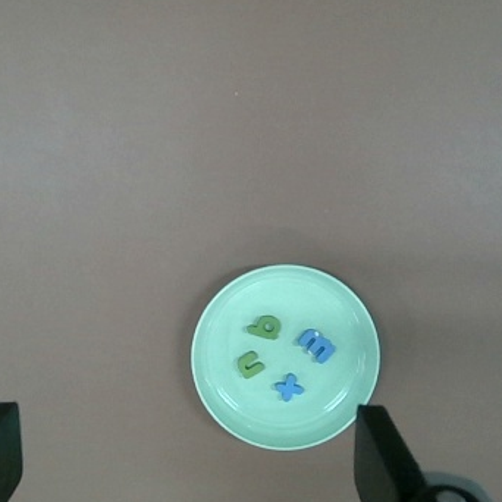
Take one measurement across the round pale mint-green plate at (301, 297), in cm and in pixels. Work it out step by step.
Actual size ≈ 20.0 cm
Edges: (219, 423), (351, 291)
Size in the image = sqrt((351 - 219)^2 + (423 - 291)^2) = 187 px
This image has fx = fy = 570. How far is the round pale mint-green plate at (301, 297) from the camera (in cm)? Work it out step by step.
Distance = focal length * actual size / size in the image = 570 * 20.0 / 187 = 61.0 cm
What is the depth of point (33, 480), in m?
0.63
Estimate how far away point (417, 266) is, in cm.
63.1
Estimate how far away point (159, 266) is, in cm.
62.7
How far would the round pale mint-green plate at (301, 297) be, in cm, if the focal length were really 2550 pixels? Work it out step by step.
Distance = focal length * actual size / size in the image = 2550 * 20.0 / 187 = 272.7 cm
